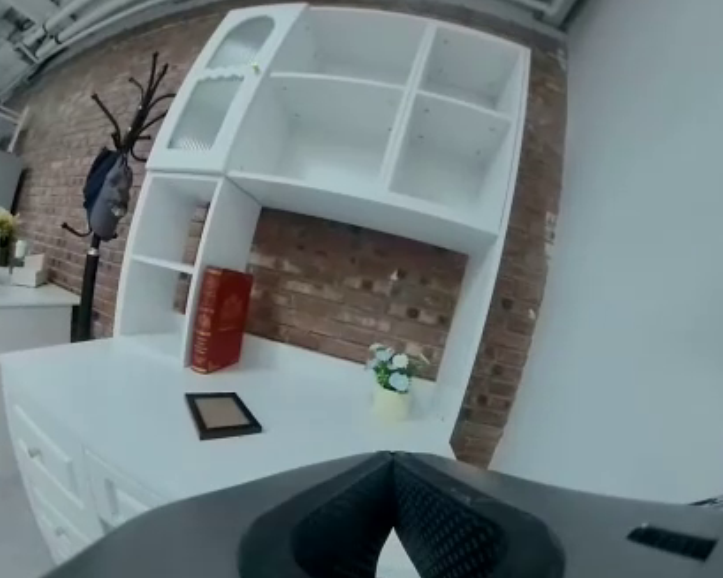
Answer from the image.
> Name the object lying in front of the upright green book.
The book is red; a dark picture frame.
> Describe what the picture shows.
A gripper faces a white desk with a hutch against a brick wall, holding a red book, a dark-framed item and a small potted plant, with a coat rack to the left.
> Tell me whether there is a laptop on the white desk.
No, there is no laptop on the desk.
> Let me know the depth of the small flower pot at (391, 379). Answer in m.
Approximately 0.61 meters.
> How far back from the lens is the upright red book at (220, 320), in m?
Approximately 0.66 meters.
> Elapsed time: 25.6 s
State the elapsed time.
The elapsed time is 25.6 s.
> How far away does the shelf at (419, 108) sit from the point where this was shot, in m?
Approximately 0.66 meters.
